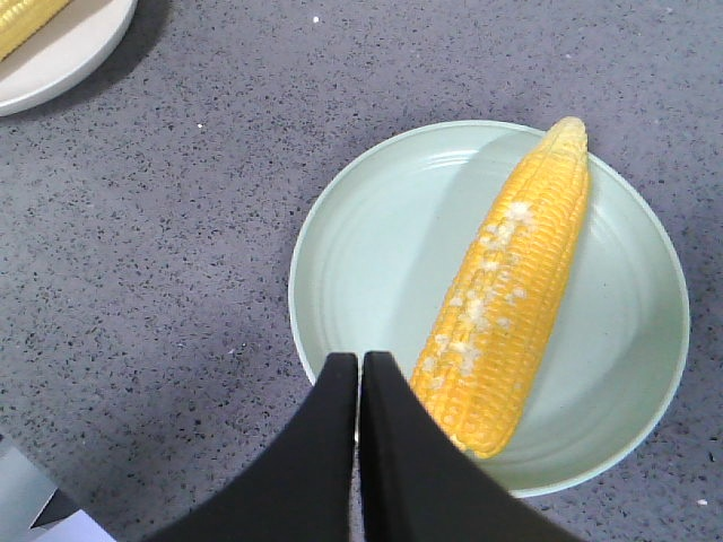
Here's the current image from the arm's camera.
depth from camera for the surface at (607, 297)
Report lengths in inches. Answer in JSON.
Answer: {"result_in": 11.6}
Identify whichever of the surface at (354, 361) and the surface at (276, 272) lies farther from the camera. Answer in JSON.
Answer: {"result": "surface at (276, 272)"}
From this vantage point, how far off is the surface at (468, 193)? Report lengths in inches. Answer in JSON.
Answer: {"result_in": 12.7}
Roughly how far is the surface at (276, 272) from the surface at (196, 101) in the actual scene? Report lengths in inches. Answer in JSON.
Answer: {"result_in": 5.3}
